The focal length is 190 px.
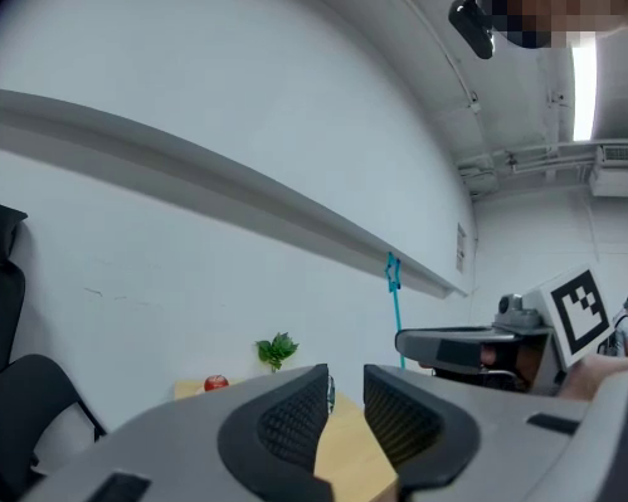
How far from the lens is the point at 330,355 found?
92.5 cm

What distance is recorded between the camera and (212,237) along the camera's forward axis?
2.256 feet

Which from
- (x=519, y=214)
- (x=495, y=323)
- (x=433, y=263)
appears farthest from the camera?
(x=519, y=214)

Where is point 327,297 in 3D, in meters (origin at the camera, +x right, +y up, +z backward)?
(0.067, -0.236, -0.942)

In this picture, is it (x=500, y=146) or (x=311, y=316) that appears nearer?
(x=311, y=316)

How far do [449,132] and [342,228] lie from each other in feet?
6.903

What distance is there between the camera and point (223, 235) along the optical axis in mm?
710

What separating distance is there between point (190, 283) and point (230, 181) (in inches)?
16.16

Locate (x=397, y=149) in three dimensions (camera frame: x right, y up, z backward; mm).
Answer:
(541, 713, -1151)

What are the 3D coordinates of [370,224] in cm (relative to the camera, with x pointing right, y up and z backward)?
(28.1, 13.7, -92.5)

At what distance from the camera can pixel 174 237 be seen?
61.7 cm

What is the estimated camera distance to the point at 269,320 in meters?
0.777

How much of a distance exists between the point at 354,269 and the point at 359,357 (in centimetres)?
55.6

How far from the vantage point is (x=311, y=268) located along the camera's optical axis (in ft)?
2.971

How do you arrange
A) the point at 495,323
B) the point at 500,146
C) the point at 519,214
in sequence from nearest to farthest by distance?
the point at 495,323 < the point at 500,146 < the point at 519,214

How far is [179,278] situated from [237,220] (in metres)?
0.300

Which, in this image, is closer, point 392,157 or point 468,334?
point 468,334

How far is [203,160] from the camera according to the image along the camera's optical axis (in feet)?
2.004

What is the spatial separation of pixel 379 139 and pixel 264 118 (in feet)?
2.367

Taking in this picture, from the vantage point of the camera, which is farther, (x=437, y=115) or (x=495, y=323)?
(x=437, y=115)

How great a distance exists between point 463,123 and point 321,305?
2443 millimetres

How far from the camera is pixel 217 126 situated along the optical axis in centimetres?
55.7

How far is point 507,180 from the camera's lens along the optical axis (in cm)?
201.6
